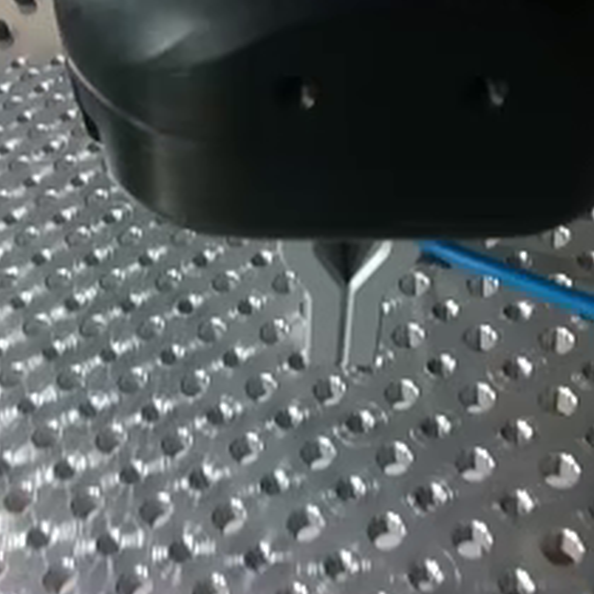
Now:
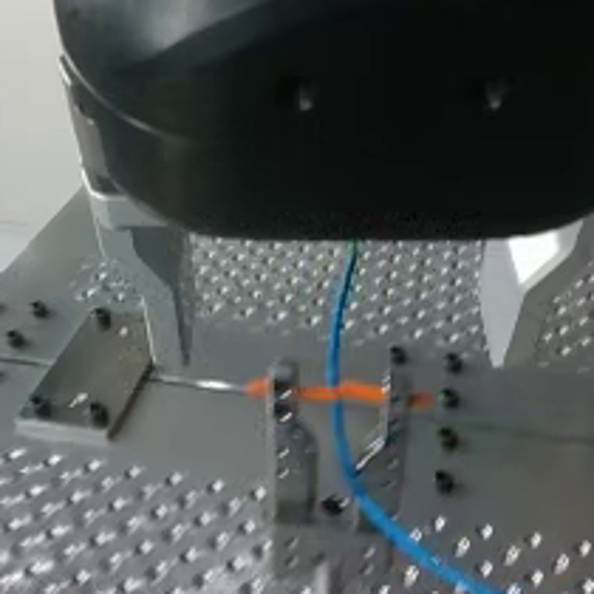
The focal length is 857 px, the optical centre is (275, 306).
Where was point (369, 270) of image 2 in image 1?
out of view
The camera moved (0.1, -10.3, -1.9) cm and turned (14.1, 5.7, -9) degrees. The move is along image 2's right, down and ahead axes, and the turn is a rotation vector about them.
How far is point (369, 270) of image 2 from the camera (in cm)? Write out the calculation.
In image 1: out of view, so can't triangulate
Estimated depth ≈ 54.7 cm
